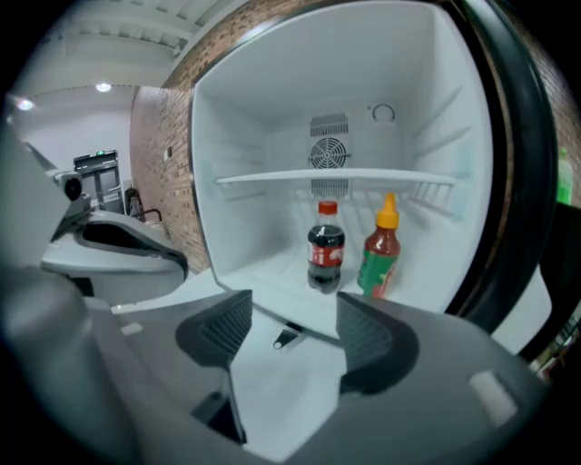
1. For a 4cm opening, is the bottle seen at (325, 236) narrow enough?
no
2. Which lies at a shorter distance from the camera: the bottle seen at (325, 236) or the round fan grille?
the bottle
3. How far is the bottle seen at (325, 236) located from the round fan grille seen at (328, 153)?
about 19.4cm
